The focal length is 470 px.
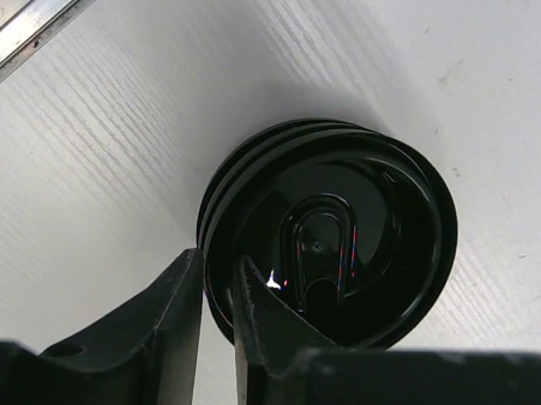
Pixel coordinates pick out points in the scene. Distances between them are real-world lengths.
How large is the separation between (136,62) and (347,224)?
96mm

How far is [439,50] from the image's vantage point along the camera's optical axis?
181 millimetres

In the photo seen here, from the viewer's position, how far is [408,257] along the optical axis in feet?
0.54

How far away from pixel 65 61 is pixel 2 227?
7.8 centimetres

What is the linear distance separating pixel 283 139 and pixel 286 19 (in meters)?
0.04

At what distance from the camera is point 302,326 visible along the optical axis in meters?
0.09

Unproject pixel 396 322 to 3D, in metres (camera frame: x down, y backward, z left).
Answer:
(0.041, -0.162, -0.042)

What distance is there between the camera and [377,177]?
160mm

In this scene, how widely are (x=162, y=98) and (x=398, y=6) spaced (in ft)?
0.30

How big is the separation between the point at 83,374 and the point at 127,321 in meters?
0.05

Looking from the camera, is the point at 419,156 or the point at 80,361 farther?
the point at 419,156

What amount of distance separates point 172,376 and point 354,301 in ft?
0.28

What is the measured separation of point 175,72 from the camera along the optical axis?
174mm

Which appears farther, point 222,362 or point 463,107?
point 222,362

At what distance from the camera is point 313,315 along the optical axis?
6.23 inches

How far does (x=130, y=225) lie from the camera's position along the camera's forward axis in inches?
7.81

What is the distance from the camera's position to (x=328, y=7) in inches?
6.70

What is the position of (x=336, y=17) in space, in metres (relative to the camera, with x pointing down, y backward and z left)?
(-0.066, -0.172, -0.023)

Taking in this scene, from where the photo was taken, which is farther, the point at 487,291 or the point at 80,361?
the point at 487,291

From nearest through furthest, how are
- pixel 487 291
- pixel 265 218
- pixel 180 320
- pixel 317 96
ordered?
1. pixel 180 320
2. pixel 265 218
3. pixel 317 96
4. pixel 487 291

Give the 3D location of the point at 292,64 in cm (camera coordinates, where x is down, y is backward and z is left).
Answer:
(-5.1, -17.7, -0.8)

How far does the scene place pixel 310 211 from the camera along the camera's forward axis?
0.15 m

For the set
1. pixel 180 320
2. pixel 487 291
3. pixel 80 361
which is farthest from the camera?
pixel 487 291
